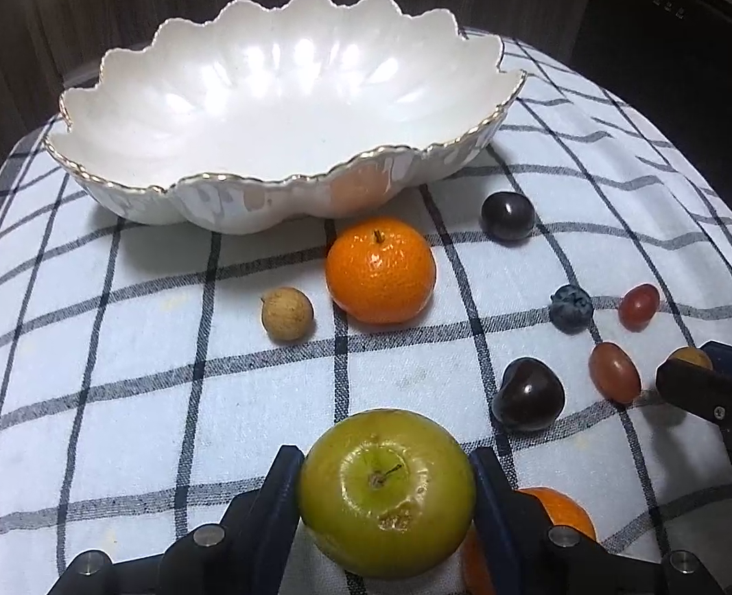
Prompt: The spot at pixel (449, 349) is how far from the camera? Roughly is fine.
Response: 7 inches

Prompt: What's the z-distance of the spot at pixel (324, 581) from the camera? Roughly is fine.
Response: 5 inches

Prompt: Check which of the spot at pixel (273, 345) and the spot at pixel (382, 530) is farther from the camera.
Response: The spot at pixel (273, 345)

